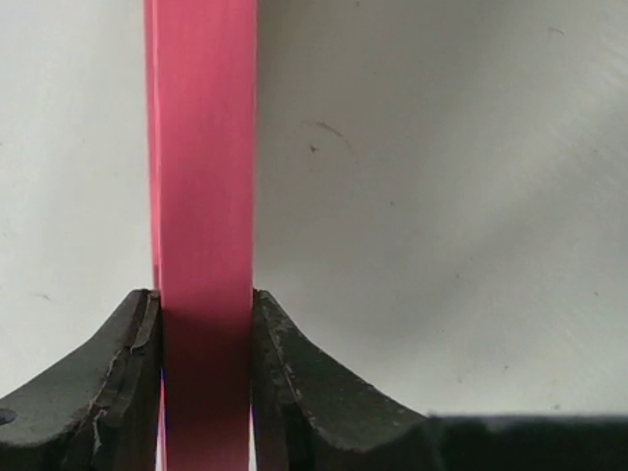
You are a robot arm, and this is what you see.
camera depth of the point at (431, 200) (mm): 339
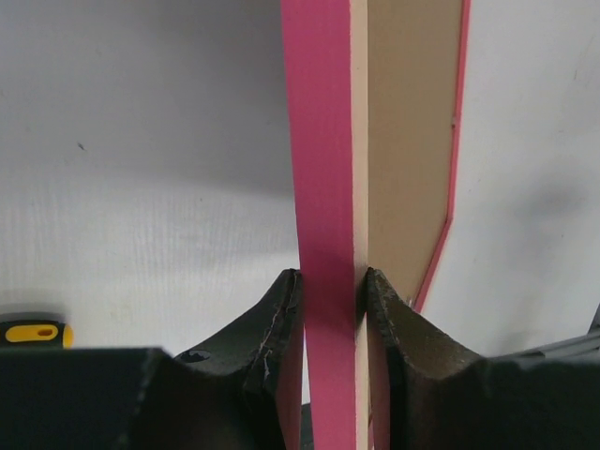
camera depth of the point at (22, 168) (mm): 280
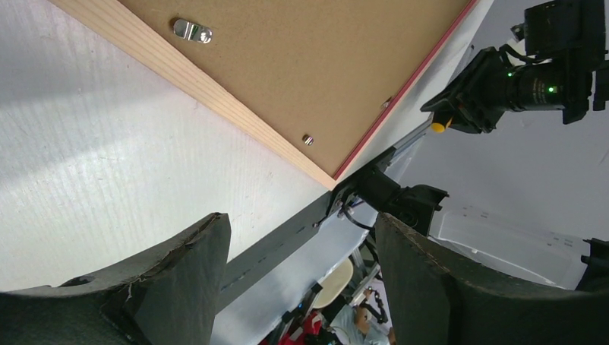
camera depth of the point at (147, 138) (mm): 191
